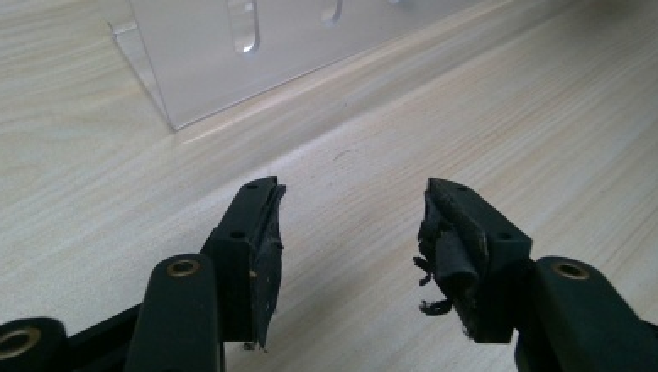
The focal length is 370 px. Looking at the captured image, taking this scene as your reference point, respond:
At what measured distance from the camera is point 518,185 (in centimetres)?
17.0

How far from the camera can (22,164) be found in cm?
13.7

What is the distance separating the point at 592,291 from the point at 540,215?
11.2 cm

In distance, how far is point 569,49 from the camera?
22.4 centimetres

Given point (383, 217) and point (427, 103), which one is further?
point (427, 103)

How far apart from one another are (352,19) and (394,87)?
1.57 inches

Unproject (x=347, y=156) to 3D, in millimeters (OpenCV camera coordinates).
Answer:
(8, -13, 162)

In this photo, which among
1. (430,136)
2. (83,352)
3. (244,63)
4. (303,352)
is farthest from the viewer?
(430,136)

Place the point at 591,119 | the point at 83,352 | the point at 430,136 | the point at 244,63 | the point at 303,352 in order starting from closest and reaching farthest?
1. the point at 83,352
2. the point at 303,352
3. the point at 244,63
4. the point at 430,136
5. the point at 591,119

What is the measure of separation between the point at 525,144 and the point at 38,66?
0.750 feet

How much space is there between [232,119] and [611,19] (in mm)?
259

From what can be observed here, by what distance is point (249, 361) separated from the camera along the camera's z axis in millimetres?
119

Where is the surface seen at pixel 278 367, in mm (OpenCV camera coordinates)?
(-17, 60, 119)

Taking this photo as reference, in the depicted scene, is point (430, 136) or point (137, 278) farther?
point (430, 136)

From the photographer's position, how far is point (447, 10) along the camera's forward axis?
0.691 feet

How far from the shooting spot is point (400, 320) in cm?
13.3

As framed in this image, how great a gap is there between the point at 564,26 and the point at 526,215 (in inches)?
5.86

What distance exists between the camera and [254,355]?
0.393ft

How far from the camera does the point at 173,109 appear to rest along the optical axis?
142mm

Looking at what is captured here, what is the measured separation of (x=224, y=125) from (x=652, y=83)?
248 millimetres

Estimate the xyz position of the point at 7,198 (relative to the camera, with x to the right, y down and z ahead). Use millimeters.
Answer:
(-117, 5, 130)

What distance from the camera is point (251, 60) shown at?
14.5cm

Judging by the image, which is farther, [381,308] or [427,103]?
[427,103]
